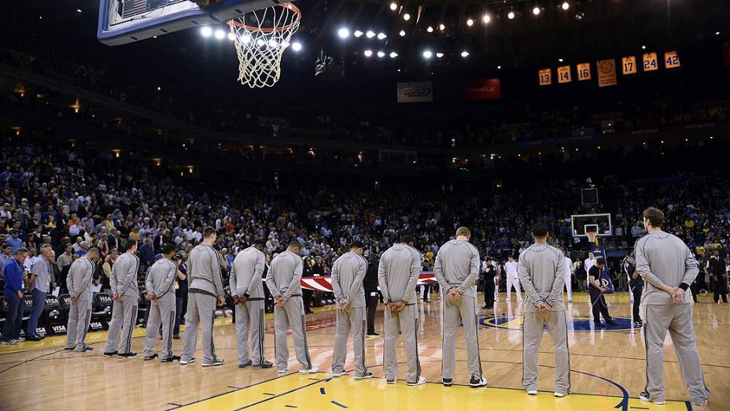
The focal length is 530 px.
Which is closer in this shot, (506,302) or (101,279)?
(101,279)

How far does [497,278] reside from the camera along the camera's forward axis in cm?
2155

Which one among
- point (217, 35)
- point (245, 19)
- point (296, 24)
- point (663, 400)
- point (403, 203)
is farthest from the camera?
point (403, 203)

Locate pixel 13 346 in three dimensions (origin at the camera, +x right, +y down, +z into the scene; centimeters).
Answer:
(-728, 291, 1108)

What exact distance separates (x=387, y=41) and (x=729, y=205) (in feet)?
69.2

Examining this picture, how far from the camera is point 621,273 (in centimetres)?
2480

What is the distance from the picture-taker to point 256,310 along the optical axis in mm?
8844

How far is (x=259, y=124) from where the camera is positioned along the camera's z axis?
120 ft

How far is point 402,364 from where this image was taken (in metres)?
8.48

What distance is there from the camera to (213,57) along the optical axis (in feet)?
112

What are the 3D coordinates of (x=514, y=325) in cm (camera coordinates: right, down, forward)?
(374, 299, 1332)

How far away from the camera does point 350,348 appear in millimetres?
10273

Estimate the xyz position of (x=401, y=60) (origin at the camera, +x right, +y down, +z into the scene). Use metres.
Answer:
(2.57, -10.19, 37.53)

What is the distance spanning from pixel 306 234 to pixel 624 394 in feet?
83.6

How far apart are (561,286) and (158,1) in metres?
5.89

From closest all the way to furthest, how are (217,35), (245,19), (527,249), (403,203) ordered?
(527,249) < (245,19) < (217,35) < (403,203)

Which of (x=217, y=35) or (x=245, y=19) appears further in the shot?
(x=217, y=35)

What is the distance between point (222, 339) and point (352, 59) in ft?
85.9

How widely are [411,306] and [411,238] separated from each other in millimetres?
1029

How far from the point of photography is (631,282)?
12.3 metres

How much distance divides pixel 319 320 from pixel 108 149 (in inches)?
868

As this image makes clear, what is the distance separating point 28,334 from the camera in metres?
11.8

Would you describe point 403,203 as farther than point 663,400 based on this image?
Yes
